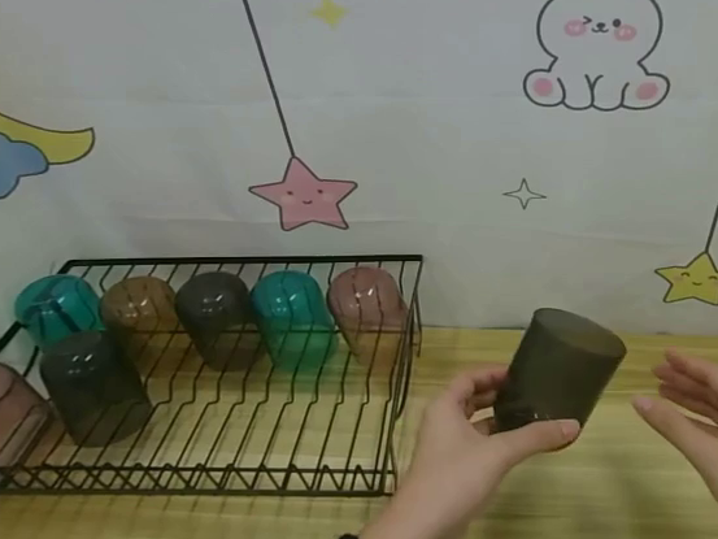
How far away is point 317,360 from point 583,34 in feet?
1.44

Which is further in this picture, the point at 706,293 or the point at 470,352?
the point at 470,352

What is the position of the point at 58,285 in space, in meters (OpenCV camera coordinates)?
(-0.309, 0.016, 0.735)

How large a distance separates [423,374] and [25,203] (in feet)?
1.47

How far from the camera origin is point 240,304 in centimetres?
68.1

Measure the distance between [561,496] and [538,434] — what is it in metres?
0.21

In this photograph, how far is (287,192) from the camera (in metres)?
0.65

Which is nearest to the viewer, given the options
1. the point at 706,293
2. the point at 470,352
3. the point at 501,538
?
the point at 501,538

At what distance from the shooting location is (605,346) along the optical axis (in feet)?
1.43

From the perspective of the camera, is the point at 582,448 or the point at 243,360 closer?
the point at 582,448

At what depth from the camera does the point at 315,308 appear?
0.72 m

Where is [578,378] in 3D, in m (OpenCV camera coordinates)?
(0.158, 0.088, 0.448)

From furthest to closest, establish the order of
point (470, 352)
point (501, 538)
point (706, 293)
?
point (470, 352) > point (706, 293) > point (501, 538)

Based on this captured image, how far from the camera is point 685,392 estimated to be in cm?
45.0

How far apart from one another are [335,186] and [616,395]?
41.4 centimetres

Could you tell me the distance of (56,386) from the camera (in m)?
0.64

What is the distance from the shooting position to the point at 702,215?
54.9 centimetres

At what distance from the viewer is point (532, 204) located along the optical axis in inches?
23.53

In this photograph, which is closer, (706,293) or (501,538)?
(501,538)

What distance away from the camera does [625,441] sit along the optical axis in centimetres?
62.9

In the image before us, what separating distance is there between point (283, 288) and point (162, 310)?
13.5 cm

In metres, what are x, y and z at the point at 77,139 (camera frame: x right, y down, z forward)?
(-0.262, -0.139, 0.647)

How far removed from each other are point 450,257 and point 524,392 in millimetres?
237
